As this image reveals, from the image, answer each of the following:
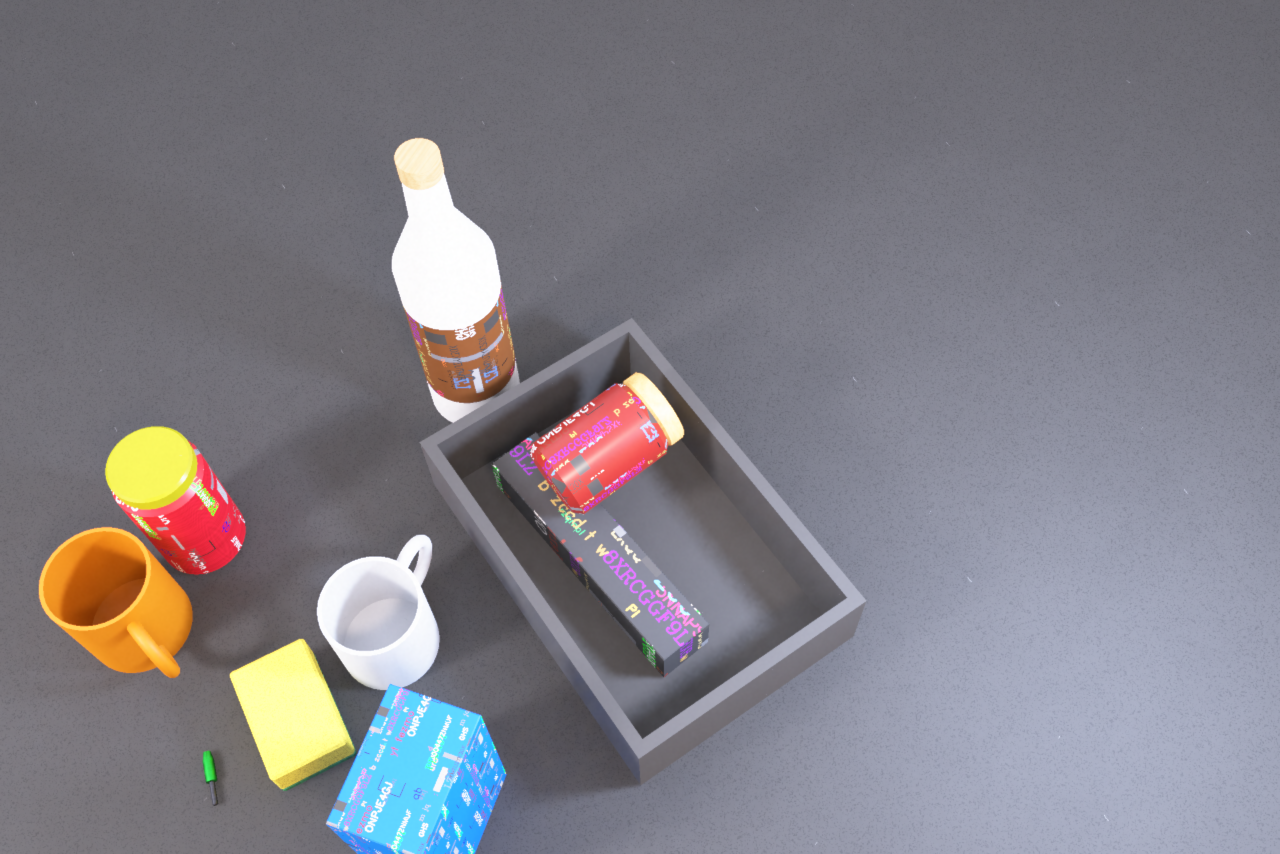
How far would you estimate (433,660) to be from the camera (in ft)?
3.295

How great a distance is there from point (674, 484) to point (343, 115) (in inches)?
20.31

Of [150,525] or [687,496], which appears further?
[687,496]

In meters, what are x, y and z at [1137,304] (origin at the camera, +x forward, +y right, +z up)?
(1.152, 0.439, 0.108)

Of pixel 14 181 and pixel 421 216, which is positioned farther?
pixel 14 181

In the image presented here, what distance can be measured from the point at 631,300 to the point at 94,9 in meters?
0.669

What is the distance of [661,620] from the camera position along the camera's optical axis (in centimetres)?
97.2

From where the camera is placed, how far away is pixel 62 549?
0.954 m

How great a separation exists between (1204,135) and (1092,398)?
32.6cm

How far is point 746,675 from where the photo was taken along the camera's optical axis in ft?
3.013

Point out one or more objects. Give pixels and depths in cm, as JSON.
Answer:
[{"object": "jar", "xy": [175, 499], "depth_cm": 94.1}, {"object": "bottle", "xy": [450, 290], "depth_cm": 93.7}]

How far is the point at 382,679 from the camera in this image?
973 millimetres

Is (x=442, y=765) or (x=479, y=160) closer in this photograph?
(x=442, y=765)

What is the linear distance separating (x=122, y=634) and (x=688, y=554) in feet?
1.401

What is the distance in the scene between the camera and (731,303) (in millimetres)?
1161

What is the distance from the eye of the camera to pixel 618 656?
100.2 centimetres

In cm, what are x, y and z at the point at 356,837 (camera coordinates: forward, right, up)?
(80.5, -17.5, -25.3)

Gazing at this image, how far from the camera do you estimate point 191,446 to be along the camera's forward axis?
968mm
